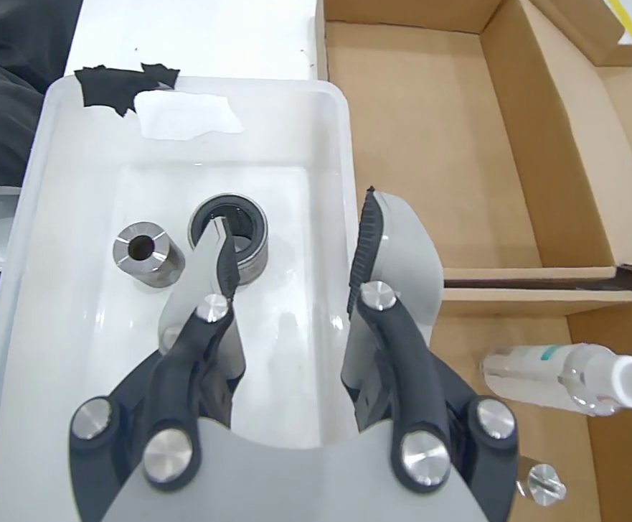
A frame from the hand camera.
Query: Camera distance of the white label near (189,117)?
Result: about 24.8 cm
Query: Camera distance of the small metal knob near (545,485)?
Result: about 22.8 cm
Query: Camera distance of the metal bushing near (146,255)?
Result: about 24.8 cm
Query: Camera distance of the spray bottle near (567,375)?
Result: about 20.1 cm
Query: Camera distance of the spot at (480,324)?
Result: about 30.0 cm
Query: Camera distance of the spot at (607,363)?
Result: about 18.5 cm
